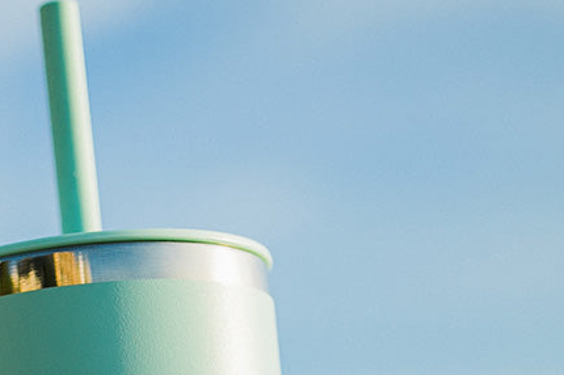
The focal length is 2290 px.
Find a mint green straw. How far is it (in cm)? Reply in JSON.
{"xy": [70, 118], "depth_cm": 64.9}
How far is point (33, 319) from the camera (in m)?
0.614
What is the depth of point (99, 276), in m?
0.613
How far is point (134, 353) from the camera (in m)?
0.610
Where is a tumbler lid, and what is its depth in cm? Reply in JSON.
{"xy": [85, 265], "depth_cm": 61.4}
